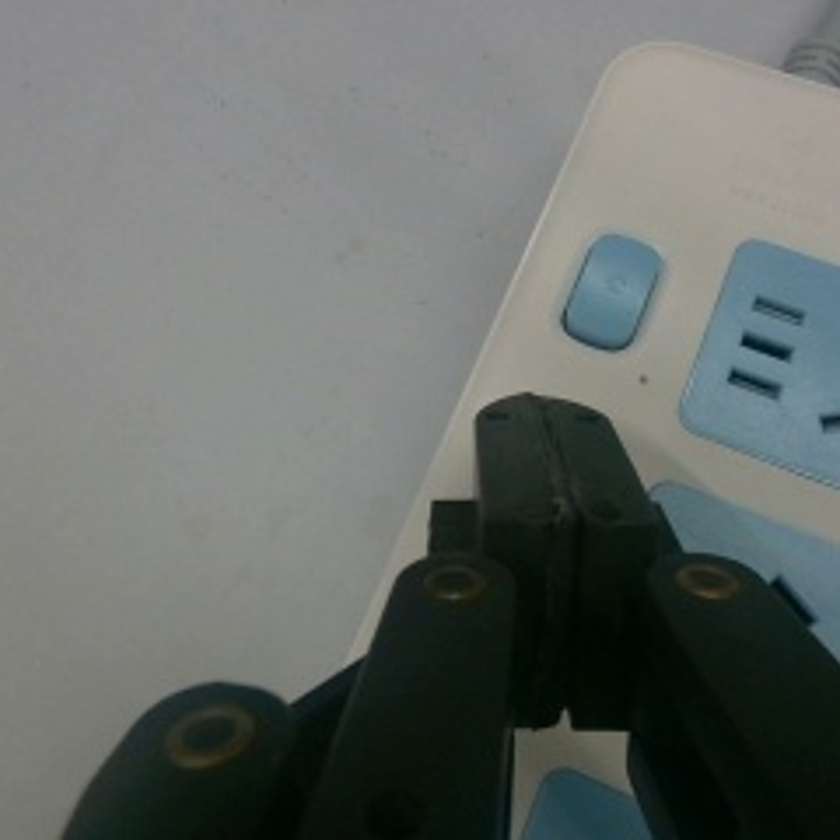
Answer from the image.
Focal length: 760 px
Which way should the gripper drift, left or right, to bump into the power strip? right
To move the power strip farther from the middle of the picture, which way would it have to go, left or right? right
